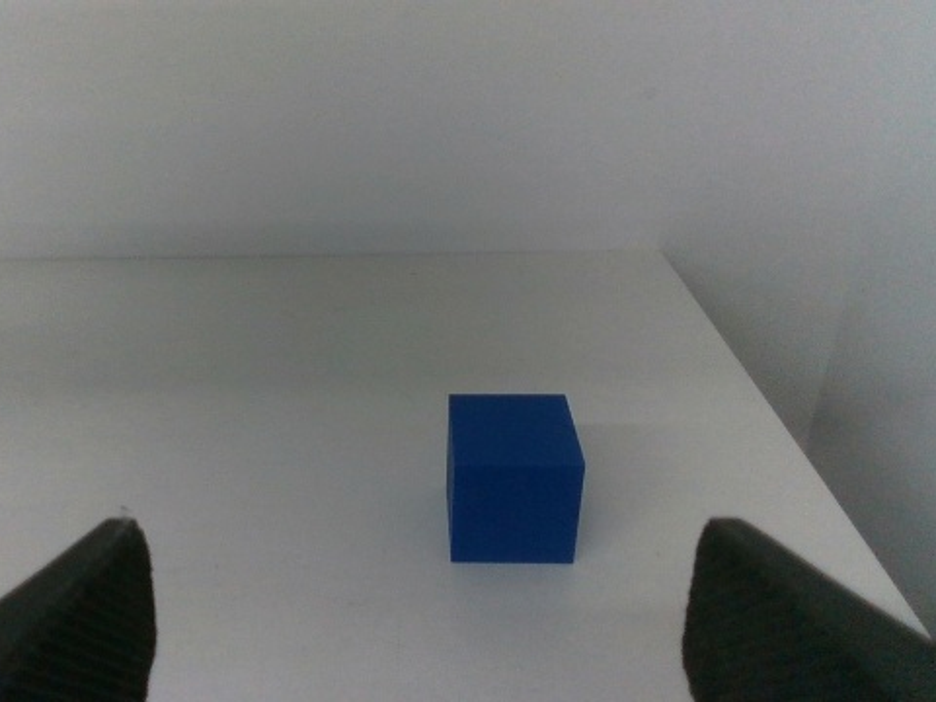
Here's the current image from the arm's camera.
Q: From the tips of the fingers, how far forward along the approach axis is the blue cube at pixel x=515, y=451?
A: 20.0 centimeters
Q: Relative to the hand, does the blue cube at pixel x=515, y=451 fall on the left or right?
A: Right
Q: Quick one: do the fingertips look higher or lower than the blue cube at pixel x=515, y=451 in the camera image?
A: Lower
